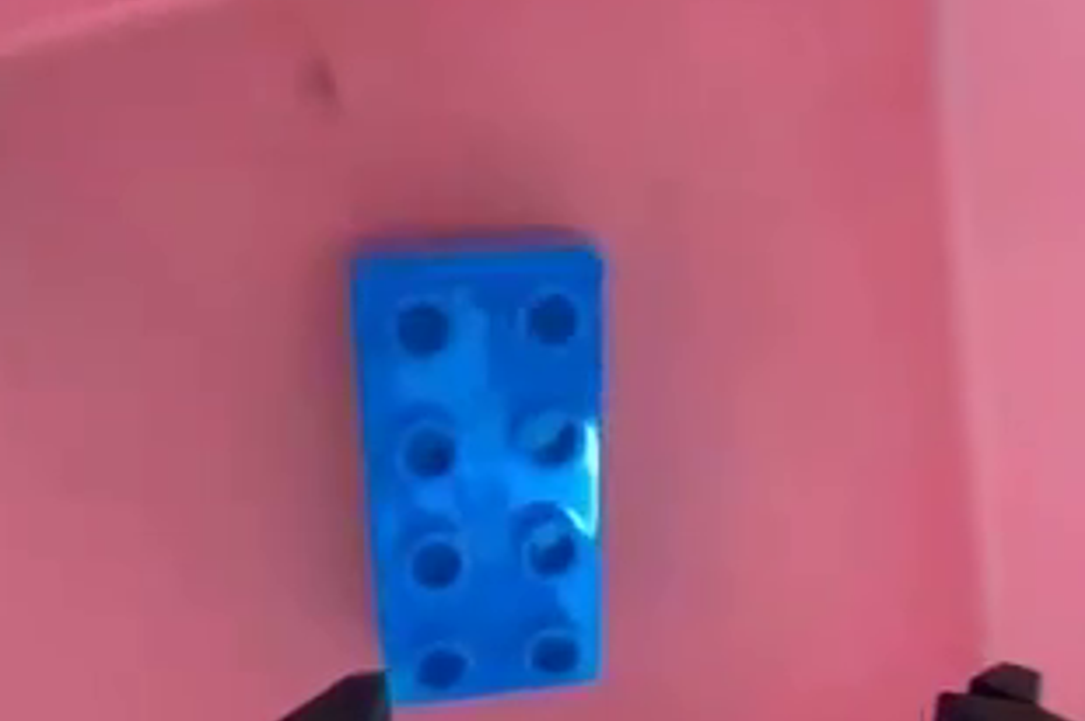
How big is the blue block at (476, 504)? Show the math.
True size ~ 6.7 cm
Edges: (476, 239), (476, 698)
Apparent size = 698 - 239 = 459 px
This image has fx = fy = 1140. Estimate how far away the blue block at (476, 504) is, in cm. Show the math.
Distance = focal length * true size / apparent size = 1140 * 6.7 / 459 = 16.6 cm
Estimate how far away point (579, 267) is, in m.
0.152
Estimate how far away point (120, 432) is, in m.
0.161
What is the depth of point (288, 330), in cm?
16.0
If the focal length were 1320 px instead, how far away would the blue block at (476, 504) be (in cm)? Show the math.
Distance = focal length * true size / apparent size = 1320 * 6.7 / 459 = 19.3 cm
